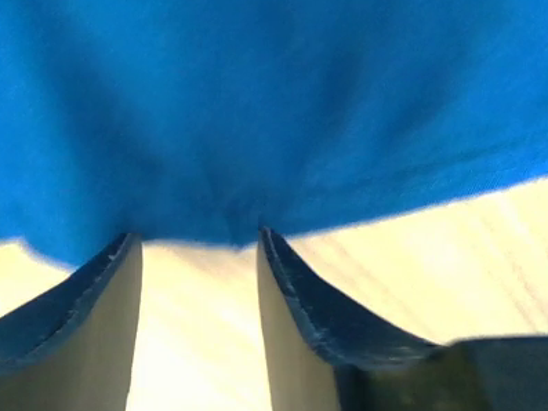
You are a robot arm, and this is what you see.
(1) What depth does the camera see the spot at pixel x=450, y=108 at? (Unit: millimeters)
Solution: 136 millimeters.
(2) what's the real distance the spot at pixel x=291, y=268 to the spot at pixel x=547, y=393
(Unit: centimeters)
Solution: 8 centimeters.
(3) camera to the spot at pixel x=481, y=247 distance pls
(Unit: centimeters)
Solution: 17 centimeters.
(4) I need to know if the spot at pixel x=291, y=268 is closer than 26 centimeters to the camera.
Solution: Yes.
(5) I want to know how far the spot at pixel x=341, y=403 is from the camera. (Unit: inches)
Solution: 2 inches.
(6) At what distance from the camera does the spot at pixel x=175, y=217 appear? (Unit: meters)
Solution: 0.16 meters.
